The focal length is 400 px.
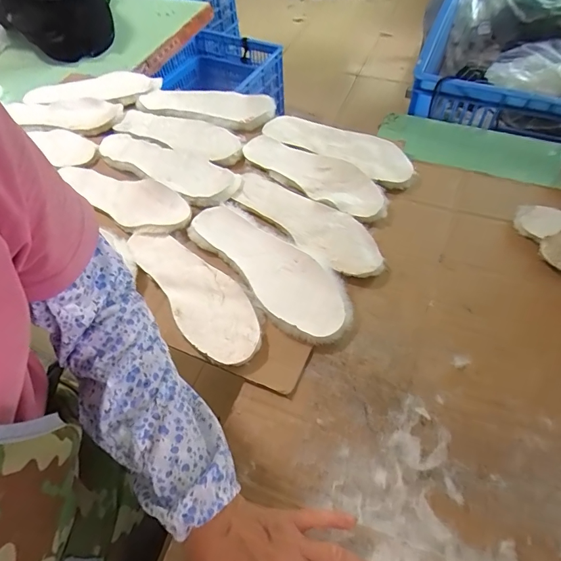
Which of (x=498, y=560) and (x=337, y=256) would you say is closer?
(x=498, y=560)

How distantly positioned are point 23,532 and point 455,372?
1.427ft

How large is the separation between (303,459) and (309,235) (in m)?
0.301

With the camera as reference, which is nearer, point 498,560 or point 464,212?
point 498,560

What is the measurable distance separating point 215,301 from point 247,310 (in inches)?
1.84

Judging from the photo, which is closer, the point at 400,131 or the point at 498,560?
the point at 498,560

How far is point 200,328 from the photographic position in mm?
510

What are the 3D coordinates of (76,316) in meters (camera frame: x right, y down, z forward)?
(-0.153, 0.027, 0.299)

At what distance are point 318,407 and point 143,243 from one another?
1.145 ft

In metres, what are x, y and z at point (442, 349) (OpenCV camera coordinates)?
(0.200, 0.085, 0.494)

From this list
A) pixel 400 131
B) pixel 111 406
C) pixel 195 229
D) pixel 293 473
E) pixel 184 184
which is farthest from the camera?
pixel 400 131

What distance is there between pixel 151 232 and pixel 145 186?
4.14 inches

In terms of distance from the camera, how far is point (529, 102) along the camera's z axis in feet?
2.304

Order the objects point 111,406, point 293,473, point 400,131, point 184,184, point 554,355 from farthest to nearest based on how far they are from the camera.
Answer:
point 400,131, point 184,184, point 554,355, point 293,473, point 111,406

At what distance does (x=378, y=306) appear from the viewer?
54.0cm

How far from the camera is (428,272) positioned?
572mm

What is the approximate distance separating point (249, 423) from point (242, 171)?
412 mm

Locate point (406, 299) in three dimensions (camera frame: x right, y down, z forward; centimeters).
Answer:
(17.2, 2.6, 54.5)

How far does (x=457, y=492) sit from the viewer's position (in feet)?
1.302

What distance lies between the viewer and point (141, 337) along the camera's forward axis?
34.2 cm

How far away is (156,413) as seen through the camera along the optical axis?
322mm

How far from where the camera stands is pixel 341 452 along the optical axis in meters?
0.431

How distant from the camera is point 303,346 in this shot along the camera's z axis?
508 mm
